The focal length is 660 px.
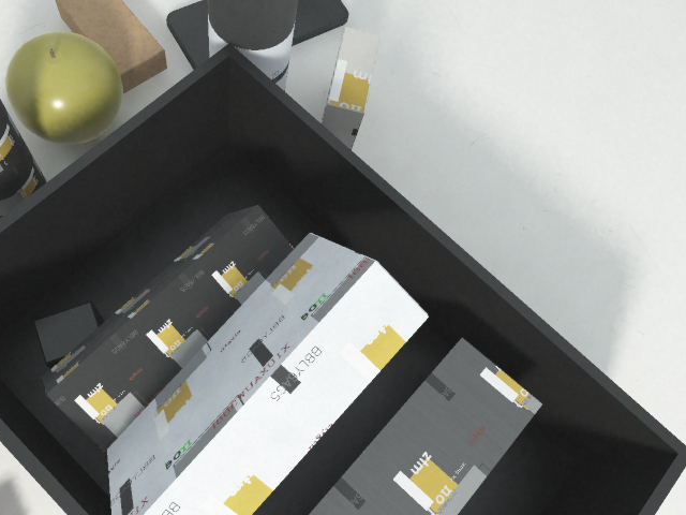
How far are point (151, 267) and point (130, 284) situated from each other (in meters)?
0.02

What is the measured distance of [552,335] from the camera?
40.0 cm

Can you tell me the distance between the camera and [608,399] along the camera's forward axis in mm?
401

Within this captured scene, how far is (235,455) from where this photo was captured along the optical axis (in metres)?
0.29

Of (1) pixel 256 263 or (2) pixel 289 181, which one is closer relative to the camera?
(1) pixel 256 263

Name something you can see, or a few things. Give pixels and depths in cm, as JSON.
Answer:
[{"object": "box", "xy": [264, 386], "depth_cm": 28.9}]

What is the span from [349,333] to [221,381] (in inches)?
2.82

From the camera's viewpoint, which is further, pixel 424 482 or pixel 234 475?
pixel 424 482

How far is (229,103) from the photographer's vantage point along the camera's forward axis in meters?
0.48

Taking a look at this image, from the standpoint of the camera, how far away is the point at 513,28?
24.99 inches

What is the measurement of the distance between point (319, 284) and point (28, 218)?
18.6cm

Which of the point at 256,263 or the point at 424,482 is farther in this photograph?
the point at 256,263

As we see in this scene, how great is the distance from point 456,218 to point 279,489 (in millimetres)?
258

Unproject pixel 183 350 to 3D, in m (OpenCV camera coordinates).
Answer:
(-0.095, 0.055, 0.387)

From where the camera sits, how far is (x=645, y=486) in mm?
389

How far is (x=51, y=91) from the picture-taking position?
0.45 m

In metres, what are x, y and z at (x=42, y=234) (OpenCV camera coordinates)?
(-0.189, -0.014, 0.404)

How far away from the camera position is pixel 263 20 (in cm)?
41.8
